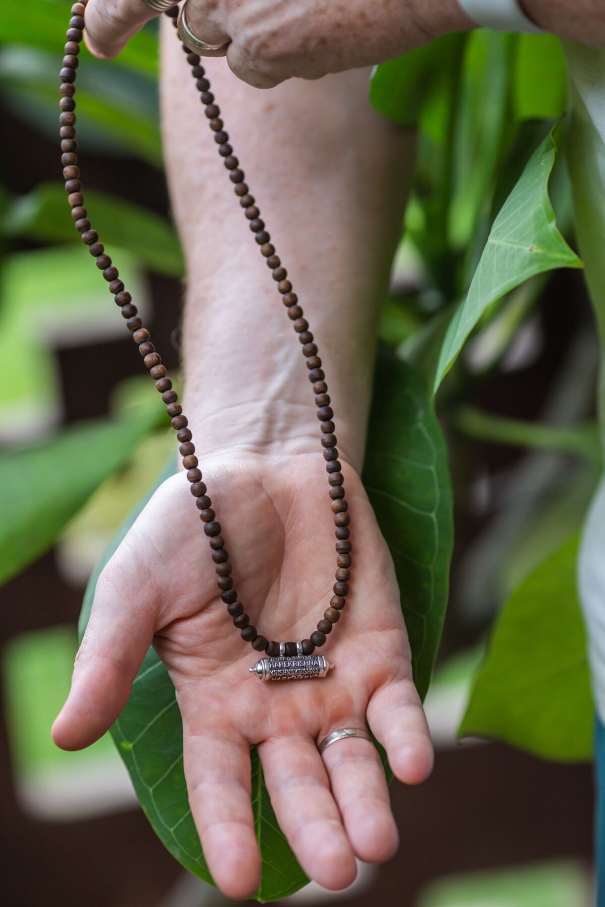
Width of the large green leaf seen at (424, 597) please. 13.4 cm.
I need the length of the engraved pendant seen at (292, 667). 3.1 cm.
Tell me the distance from the viewpoint to the engraved pendant seen at (292, 667). 46.2 cm.
